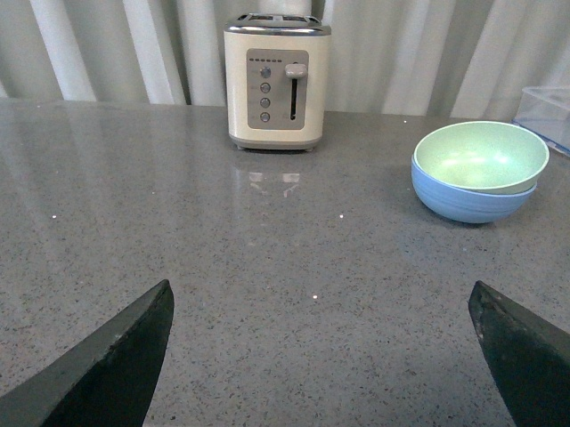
The point at (64, 197) lies at roughly 44cm from the camera.
Comparing how far the point at (175, 214) and the point at (160, 44) are from the camera, the nearer is the point at (175, 214).
Seen from the camera, the point at (553, 209) lies at a depth of 45cm.
From the lens, the point at (451, 160) is about 46cm away.
For the point at (496, 217) versus the point at (462, 410), the deeper object is the point at (496, 217).
From the point at (496, 217) to the point at (451, 160) it is 11cm.
The real-world distance between the point at (160, 44) and the point at (462, 410) is approximately 76cm.
